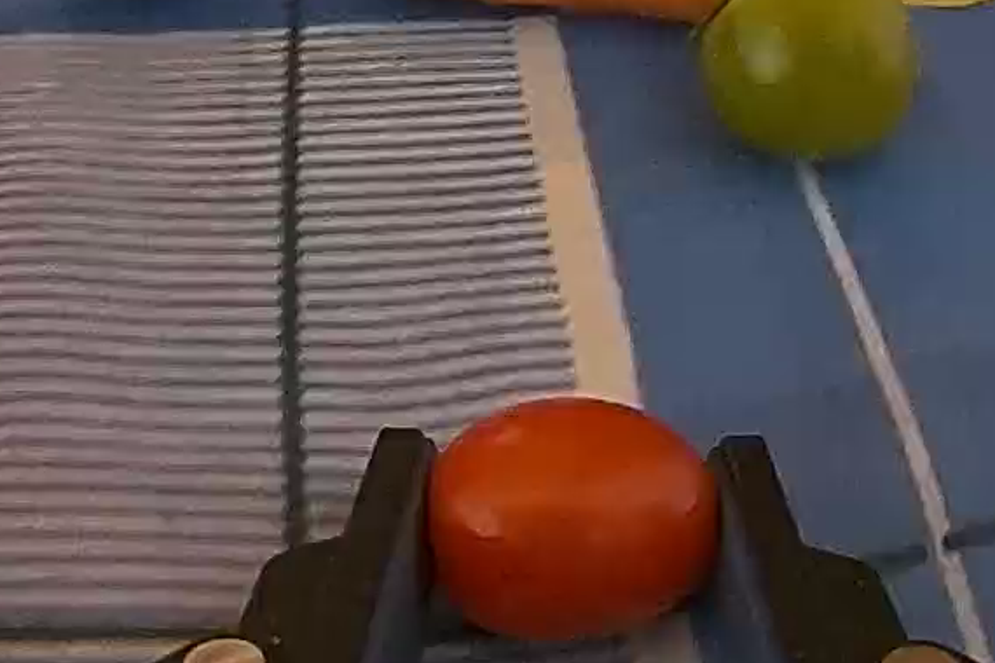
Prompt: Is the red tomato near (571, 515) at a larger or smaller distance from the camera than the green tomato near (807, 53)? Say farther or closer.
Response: closer

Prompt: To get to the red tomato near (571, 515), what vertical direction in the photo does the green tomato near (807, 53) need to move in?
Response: down

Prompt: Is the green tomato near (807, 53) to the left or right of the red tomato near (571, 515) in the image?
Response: right

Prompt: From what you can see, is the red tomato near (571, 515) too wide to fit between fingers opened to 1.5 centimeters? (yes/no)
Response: yes

